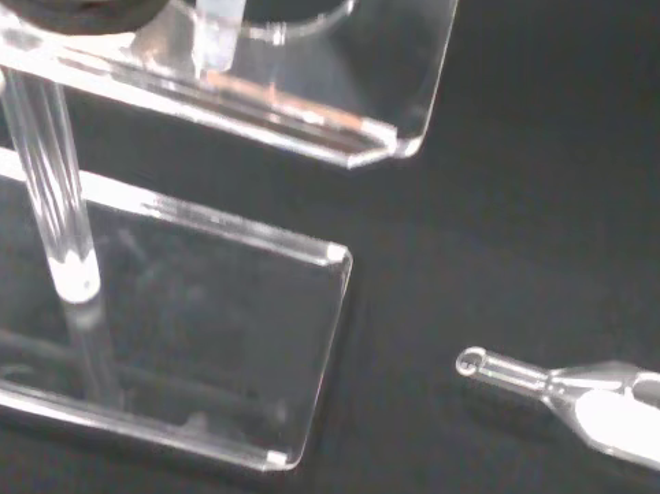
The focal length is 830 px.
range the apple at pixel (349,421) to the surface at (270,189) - no apple in this image
top shelf in view - YES
the surface at (74,268) to the surface at (479,485) straight line - 17.1 centimetres
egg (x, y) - egg not found
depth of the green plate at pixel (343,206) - not in view
